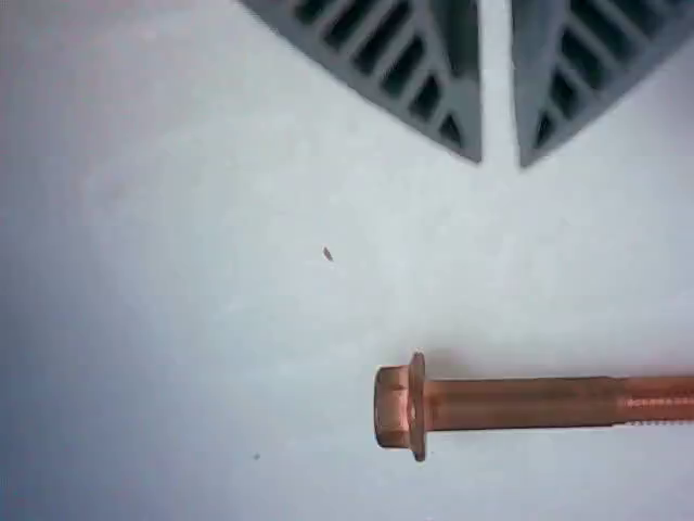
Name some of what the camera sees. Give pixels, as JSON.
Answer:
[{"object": "bolt", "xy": [521, 405]}]

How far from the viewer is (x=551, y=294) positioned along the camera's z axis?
0.22 meters
